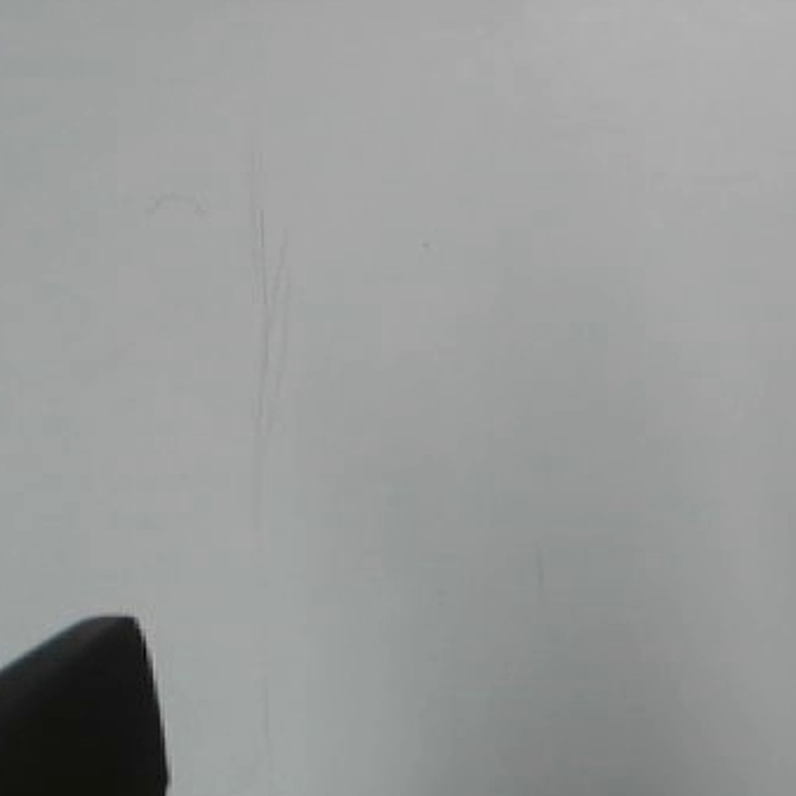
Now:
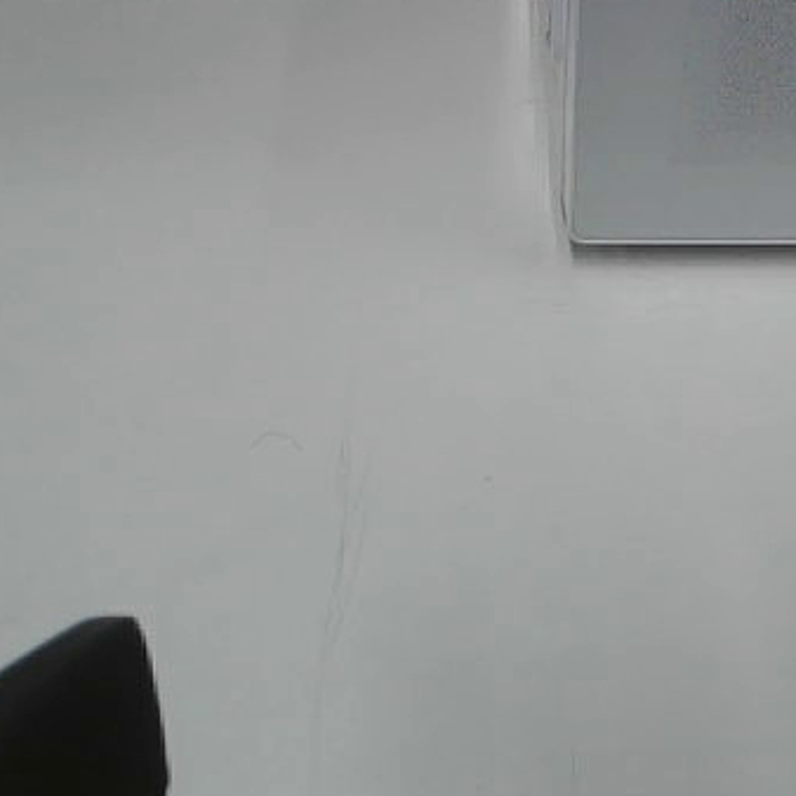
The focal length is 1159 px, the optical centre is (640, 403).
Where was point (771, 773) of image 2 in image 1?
[750, 556]
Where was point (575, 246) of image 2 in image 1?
out of view
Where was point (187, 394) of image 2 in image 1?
[66, 148]
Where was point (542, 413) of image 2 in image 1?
[484, 160]
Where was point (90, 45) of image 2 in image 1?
out of view
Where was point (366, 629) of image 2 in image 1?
[306, 421]
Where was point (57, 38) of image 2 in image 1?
out of view
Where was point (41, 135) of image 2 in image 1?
out of view
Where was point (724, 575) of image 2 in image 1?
[695, 344]
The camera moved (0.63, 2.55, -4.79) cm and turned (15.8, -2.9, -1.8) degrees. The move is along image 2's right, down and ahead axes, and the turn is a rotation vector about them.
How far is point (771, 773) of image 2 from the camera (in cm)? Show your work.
In image 1: (750, 556)
Lens distortion: small
Without the rotation = (750, 556) rotated by (-15.8, 2.9, 1.8) degrees = (811, 910)
Parallax in y = 910 − 773 = 137 px
Pixels from centre = 910 − 403 = 507 px
Depth = (focal length × move down − pixels from centre × move ahead) ÷ parallax = (1159 × 2.55 − 507 × (-4.79)) ÷ 137 = (2955.45 − (-2428.53)) ÷ 137 = 5383.98 ÷ 137 = 39.3 cm
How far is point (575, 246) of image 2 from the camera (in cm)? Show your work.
In image 1: out of view, so can't triangulate
Depth by eye ≈ 55.7 cm
